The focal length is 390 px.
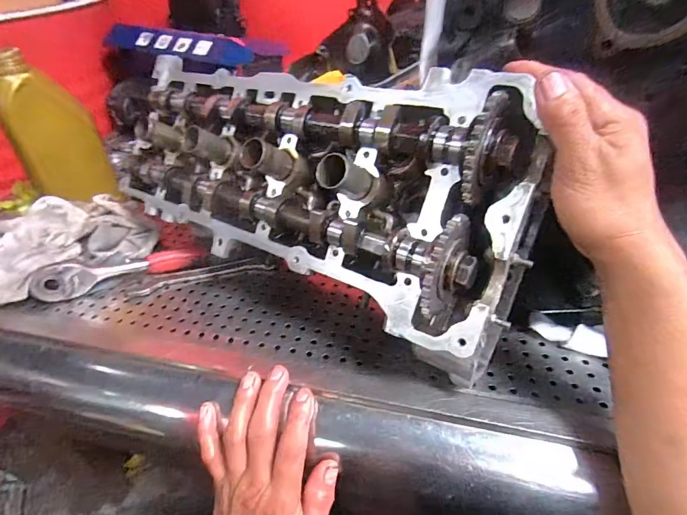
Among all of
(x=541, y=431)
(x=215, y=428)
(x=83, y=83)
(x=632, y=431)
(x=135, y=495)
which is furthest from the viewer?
(x=135, y=495)

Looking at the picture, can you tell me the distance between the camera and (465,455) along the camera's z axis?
1.011 feet

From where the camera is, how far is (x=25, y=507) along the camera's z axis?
0.833 meters

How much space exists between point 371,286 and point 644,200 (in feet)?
0.598

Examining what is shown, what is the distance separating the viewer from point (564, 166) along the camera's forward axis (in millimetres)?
258

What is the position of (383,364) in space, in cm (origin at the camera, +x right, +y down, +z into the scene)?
(3.6, 9.9, 36.4)

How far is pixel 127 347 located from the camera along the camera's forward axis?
38.2 cm

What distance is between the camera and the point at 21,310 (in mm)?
435

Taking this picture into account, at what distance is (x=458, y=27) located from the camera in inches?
13.65

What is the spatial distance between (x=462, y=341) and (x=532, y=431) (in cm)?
9.5

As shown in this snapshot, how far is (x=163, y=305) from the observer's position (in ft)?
1.423

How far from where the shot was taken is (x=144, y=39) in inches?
28.12

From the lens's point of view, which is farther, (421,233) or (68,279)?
(68,279)

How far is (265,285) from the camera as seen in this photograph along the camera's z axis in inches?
18.28

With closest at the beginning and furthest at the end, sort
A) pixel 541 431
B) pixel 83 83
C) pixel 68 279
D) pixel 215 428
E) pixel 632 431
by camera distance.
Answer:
pixel 632 431 < pixel 541 431 < pixel 215 428 < pixel 68 279 < pixel 83 83

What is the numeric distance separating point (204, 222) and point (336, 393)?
0.742ft

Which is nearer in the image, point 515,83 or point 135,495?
point 515,83

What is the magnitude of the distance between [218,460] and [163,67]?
0.445 metres

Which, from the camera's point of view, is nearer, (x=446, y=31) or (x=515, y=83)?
(x=515, y=83)

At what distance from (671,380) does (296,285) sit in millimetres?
333

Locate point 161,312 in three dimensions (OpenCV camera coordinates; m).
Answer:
(-0.201, 0.061, 0.424)

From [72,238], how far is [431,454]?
17.91 inches

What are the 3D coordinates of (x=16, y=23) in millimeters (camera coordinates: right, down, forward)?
(-560, -400, 644)
